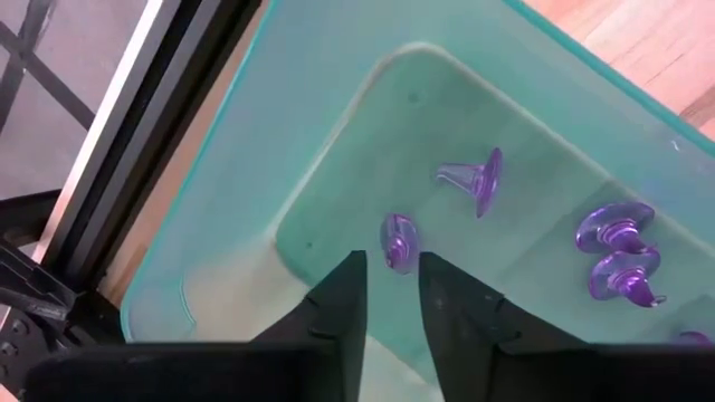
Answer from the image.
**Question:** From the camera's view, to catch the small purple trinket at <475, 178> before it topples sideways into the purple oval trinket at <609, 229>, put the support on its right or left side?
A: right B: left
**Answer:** A

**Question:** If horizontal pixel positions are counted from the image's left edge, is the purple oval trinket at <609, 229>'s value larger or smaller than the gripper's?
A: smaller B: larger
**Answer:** B

